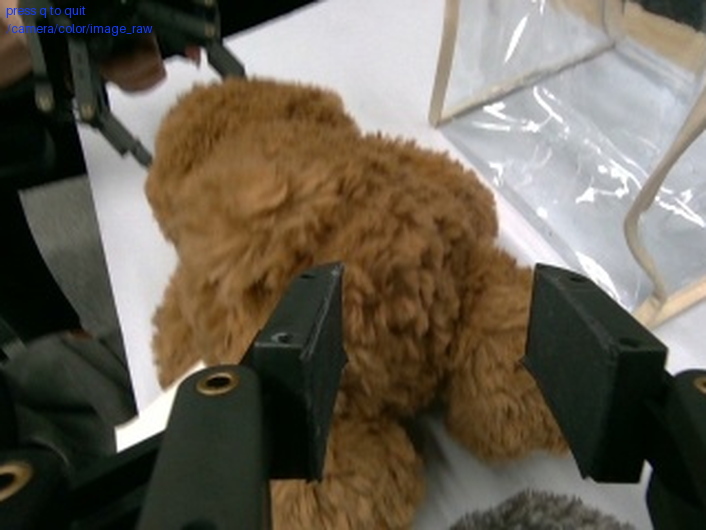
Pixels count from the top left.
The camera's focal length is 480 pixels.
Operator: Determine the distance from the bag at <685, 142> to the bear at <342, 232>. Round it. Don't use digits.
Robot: Thirteen centimetres
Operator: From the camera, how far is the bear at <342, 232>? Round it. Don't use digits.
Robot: Fifteen centimetres
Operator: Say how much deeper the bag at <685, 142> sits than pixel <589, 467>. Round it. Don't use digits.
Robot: Nine centimetres
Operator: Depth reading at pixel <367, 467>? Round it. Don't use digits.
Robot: Nineteen centimetres
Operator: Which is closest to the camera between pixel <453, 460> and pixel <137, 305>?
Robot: Pixel <453, 460>
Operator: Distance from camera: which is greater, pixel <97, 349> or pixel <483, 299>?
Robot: Pixel <97, 349>
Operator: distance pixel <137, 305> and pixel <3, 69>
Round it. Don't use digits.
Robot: Twenty-five centimetres
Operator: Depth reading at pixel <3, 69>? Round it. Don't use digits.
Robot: Forty-two centimetres
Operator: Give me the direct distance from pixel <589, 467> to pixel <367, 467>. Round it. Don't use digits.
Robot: Thirteen centimetres
